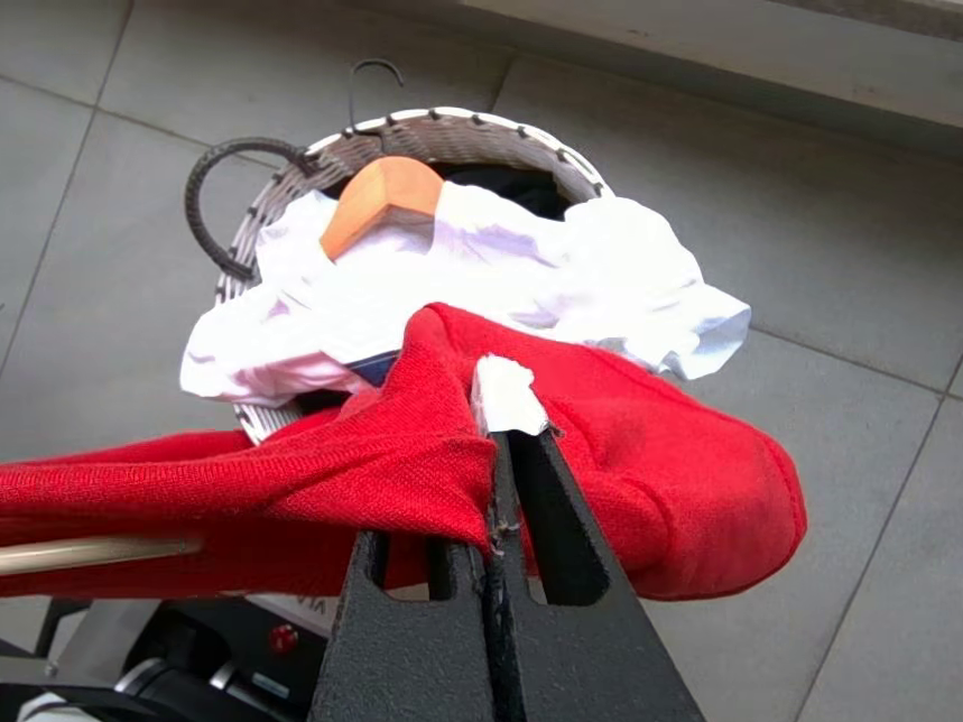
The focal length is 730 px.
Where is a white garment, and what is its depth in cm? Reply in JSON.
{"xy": [586, 278], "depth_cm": 54.6}
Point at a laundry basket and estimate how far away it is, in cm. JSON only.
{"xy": [456, 136], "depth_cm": 63.0}
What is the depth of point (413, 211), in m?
0.61
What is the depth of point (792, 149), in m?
0.84
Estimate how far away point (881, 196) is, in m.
0.81
